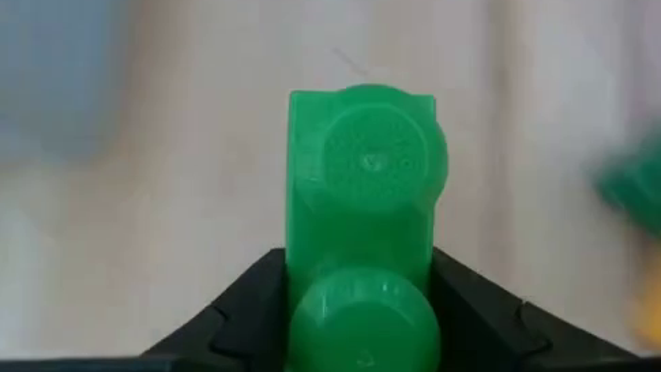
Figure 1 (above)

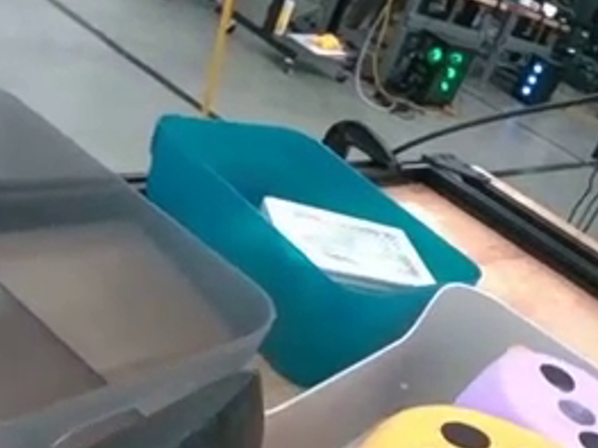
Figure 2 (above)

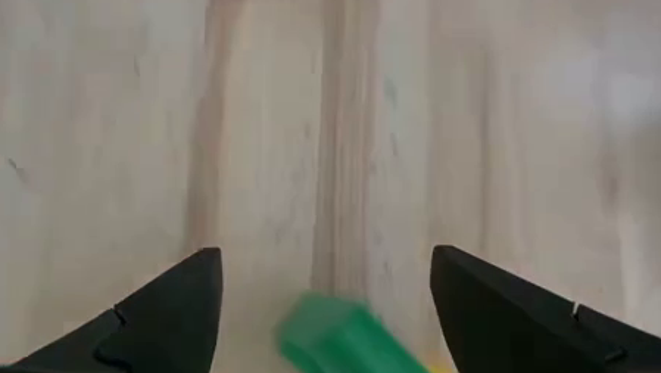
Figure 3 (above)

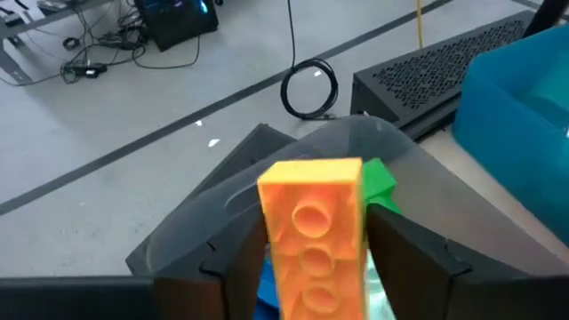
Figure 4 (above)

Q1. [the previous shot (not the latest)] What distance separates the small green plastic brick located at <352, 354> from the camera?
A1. 13.3 cm

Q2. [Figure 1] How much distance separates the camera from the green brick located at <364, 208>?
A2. 7.9 cm

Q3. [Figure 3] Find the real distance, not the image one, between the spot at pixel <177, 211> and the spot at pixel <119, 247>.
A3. 2.3 cm

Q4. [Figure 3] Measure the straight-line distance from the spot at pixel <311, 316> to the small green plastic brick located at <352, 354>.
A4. 3.1 cm

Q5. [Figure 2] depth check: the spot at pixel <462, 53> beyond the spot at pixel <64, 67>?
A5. Yep

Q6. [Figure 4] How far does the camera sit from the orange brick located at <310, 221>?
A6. 9.3 cm

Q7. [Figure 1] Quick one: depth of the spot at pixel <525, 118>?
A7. 17.0 cm

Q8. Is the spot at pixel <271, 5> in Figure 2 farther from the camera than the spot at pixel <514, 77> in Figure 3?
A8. Yep

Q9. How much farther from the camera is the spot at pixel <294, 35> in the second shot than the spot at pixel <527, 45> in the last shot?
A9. 442.3 cm

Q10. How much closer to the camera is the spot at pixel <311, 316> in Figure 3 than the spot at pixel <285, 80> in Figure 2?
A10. 411.9 cm

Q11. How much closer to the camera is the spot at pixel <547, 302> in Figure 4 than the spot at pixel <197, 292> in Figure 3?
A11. 4.5 cm

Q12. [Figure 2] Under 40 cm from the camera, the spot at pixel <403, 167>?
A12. Nope

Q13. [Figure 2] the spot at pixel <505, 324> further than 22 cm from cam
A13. Yep

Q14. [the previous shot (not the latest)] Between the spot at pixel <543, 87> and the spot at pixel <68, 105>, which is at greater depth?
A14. The spot at pixel <543, 87>

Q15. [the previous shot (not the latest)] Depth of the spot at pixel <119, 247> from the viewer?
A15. 15.9 cm

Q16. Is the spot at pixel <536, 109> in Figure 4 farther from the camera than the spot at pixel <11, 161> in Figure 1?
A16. Yep

